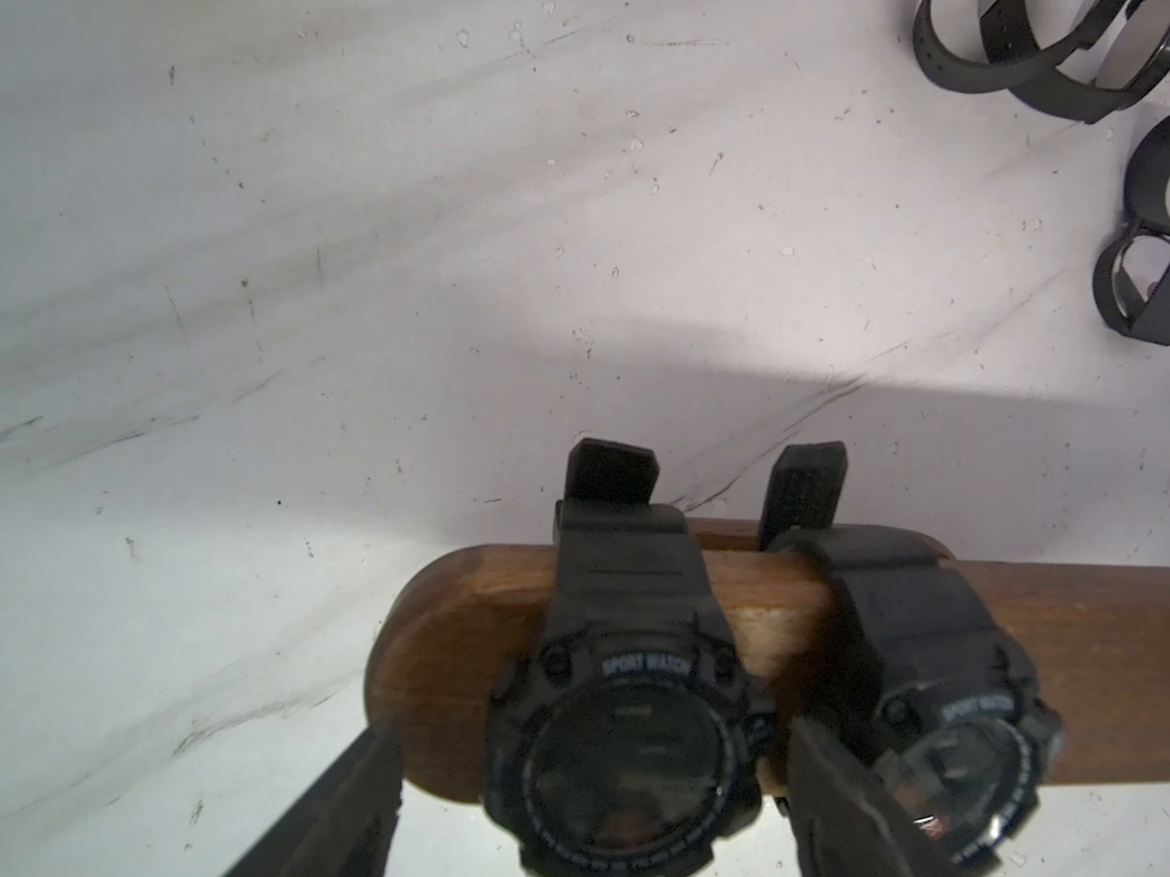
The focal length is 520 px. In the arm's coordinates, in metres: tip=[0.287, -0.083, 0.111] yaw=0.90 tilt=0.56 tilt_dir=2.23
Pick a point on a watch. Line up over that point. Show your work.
Watch: pixel (626, 760)
Going straight down, the gripper lands at: (602, 749)
Offset right in the picture ≈ 0.003 m
Offset up in the picture ≈ 0.002 m
Picture right, in the arm's axes = (cos(yaw), sin(yaw)) = (cos(0.90), sin(0.90)) = (0.622, 0.783)
Picture up, in the arm's axes = (-sin(yaw), cos(yaw)) = (-0.783, 0.622)
Move = offset right × picture right + offset up × picture up = 0.003 × (0.622, 0.783) + 0.002 × (-0.783, 0.622) = (0.000, 0.004) m
New position = tip + move = (0.287, -0.083) + (0.000, 0.004) = (0.287, -0.079) m
Length of the move = √(0.000² + 0.004²) = 0.004 m
Already lined up (within 0.02 m)? 0.004 < 0.02, so yes
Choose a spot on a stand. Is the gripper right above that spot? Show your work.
Stand: pixel (1159, 680)
Going straight down, the gripper lands at: (602, 749)
Offset right in the picture ≈ 0.133 m
Offset up in the picture ≈ 0.002 m
Picture right, in the arm's axes = (cos(yaw), sin(yaw)) = (cos(0.90), sin(0.90)) = (0.622, 0.783)
Picture up, in the arm's axes = (-sin(yaw), cos(yaw)) = (-0.783, 0.622)
Move = offset right × picture right + offset up × picture up = 0.133 × (0.622, 0.783) + 0.002 × (-0.783, 0.622) = (0.081, 0.105) m
New position = tip + move = (0.287, -0.083) + (0.081, 0.105) = (0.368, 0.022) m
Length of the move = √(0.081² + 0.105²) = 0.133 m
Lined up (within 0.02 m)? 0.133 ≥ 0.02, so no
